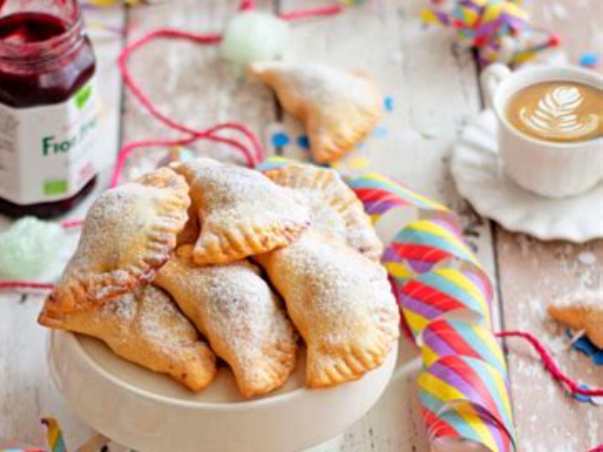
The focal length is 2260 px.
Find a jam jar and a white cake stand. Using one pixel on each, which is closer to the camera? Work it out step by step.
Jam jar: pixel (32, 100), depth ≈ 110.9 cm
White cake stand: pixel (208, 417), depth ≈ 96.9 cm
Depths: 96.9 < 110.9
Closer to the camera: white cake stand
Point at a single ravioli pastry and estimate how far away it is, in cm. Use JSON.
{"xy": [148, 334], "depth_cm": 97.6}
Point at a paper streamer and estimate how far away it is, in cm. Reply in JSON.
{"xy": [447, 339], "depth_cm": 106.5}
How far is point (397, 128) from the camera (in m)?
1.231
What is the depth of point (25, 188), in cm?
115.5
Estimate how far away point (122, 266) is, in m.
0.983
